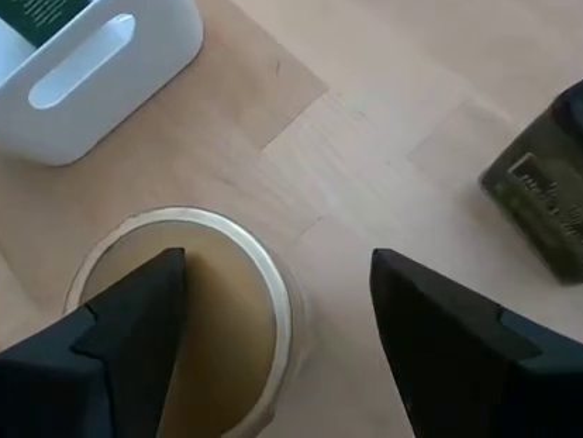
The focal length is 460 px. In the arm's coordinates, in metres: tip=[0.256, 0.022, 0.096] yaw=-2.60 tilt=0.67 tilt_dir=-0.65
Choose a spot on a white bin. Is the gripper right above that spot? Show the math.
White bin: at (40, 100)
Where the gripper would land: (277, 264)
Offset right in the image ≈ -0.119 m
Offset up in the image ≈ 0.082 m
Image right, in the arm's axes = (cos(yaw), sin(yaw)) = (cos(-2.60), sin(-2.60)) = (-0.857, -0.516)
Image up, in the arm's axes = (-sin(yaw), cos(yaw)) = (0.516, -0.857)
Move = offset right · image right + offset up · image up = -0.119 · (-0.857, -0.516) + 0.082 · (0.516, -0.857) = (0.144, -0.009) m
Target = tip + move = (0.256, 0.022) + (0.144, -0.009) = (0.400, 0.013) m
Distance to move = √(0.144² + (-0.009)²) = 0.144 m
Lined up (within 0.02 m)? 0.144 ≥ 0.02, so no
